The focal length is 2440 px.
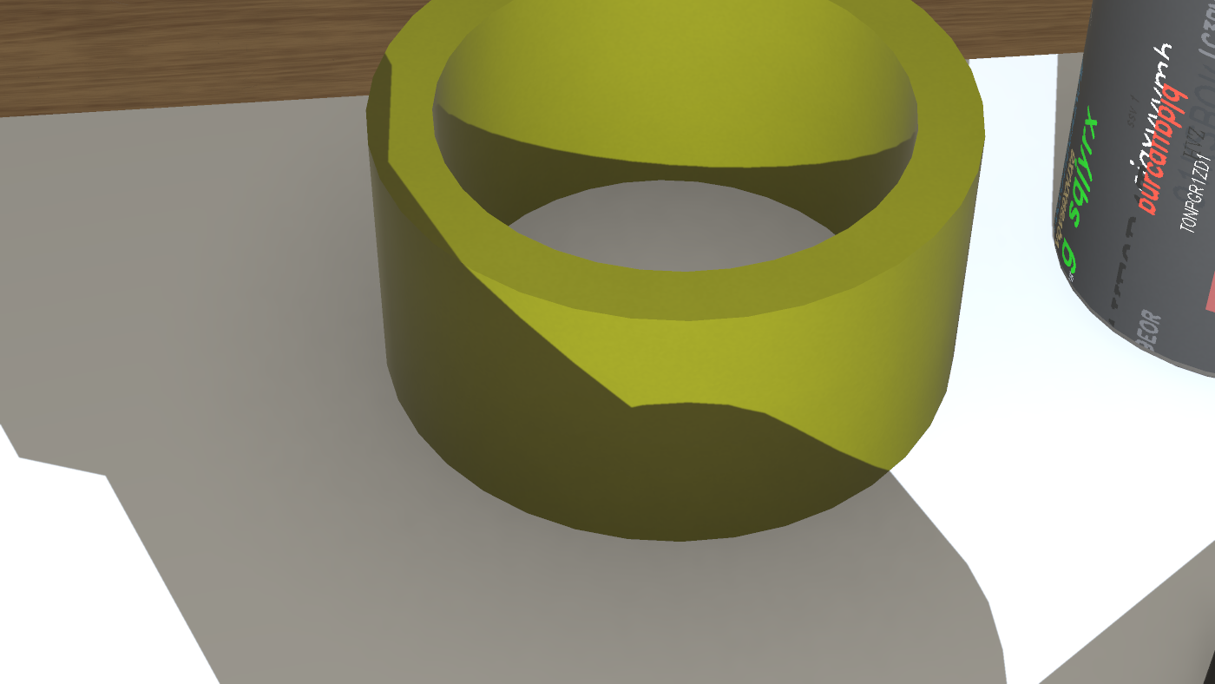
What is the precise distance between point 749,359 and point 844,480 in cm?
3.9

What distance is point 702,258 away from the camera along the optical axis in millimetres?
429

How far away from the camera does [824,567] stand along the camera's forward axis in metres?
0.378

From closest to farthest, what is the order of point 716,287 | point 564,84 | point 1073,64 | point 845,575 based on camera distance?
point 716,287
point 845,575
point 564,84
point 1073,64

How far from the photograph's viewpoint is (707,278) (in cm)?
35.5

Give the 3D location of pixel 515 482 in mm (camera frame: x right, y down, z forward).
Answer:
(-14, 22, 383)

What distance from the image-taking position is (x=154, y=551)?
38.0cm

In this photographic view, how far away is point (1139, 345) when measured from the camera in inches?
16.02

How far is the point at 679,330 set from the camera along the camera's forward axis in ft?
1.147

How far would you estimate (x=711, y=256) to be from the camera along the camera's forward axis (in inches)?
16.89

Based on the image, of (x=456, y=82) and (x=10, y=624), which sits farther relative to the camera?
(x=456, y=82)

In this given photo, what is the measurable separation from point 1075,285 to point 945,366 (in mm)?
34

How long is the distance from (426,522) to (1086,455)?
107 mm

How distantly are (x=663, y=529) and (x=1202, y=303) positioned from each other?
95 mm

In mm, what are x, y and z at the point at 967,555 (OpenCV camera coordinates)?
(56, 33, 380)

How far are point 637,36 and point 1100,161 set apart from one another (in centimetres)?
8.2

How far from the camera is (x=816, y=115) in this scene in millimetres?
420

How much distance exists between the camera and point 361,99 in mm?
460

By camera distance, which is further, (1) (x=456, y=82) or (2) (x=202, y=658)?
(1) (x=456, y=82)

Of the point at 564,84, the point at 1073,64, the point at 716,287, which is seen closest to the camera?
the point at 716,287

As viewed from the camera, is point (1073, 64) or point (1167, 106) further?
point (1073, 64)

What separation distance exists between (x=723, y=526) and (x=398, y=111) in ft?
0.270

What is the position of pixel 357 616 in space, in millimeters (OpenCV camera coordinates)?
(-38, 42, 371)
